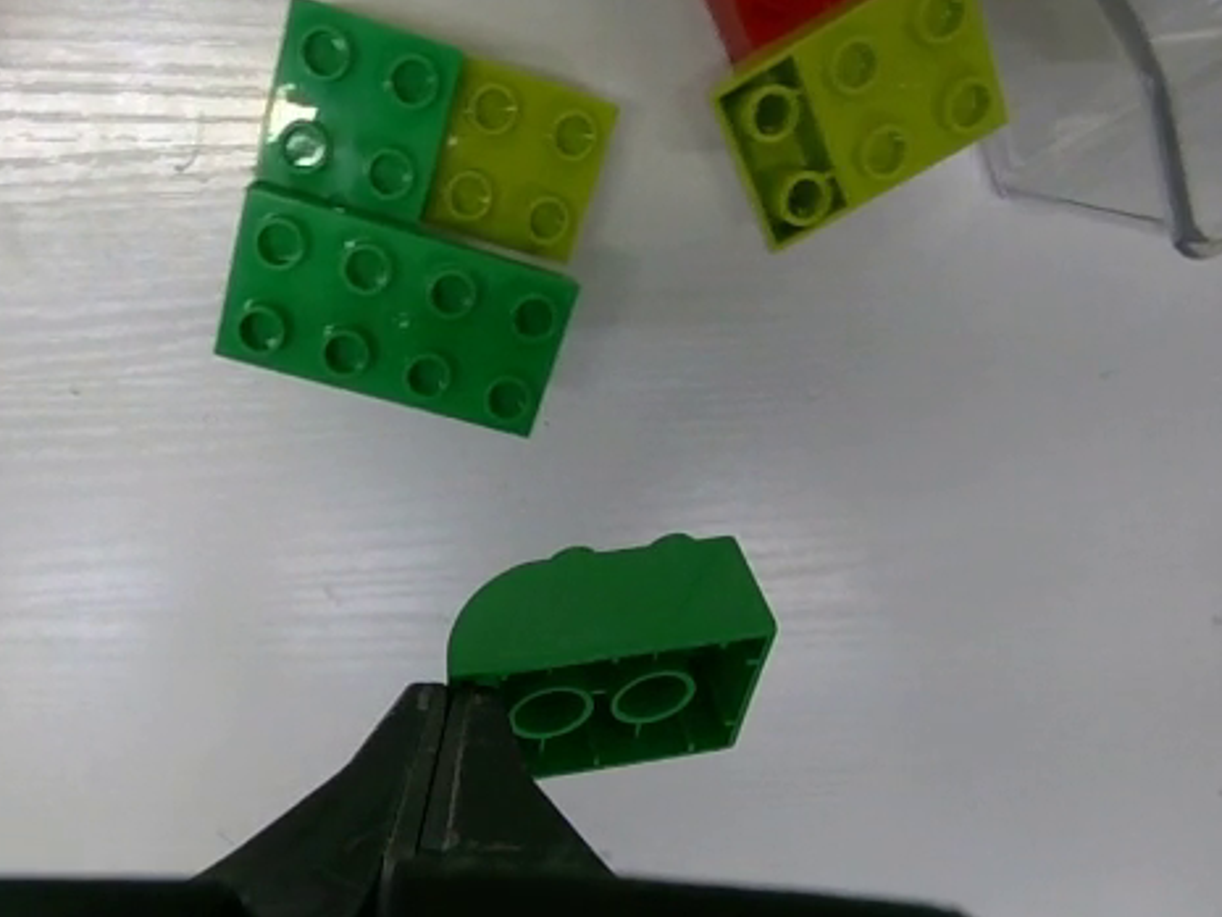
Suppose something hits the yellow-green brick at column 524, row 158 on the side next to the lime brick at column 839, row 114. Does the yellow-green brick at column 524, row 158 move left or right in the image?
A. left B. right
A
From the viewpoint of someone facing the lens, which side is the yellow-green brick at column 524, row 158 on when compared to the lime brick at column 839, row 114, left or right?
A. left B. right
B
